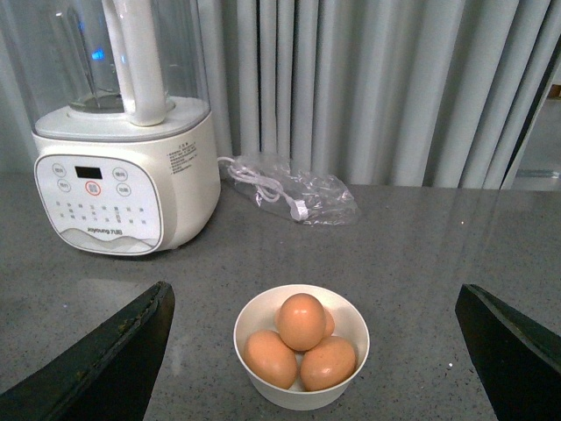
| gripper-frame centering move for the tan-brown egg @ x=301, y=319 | right: 0.8 cm / down: 14.4 cm |
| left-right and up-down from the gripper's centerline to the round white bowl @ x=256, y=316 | left: 3.2 cm / down: 18.4 cm |
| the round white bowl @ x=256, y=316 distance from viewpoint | 33.9 cm |
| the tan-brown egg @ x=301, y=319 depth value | 28.1 cm |
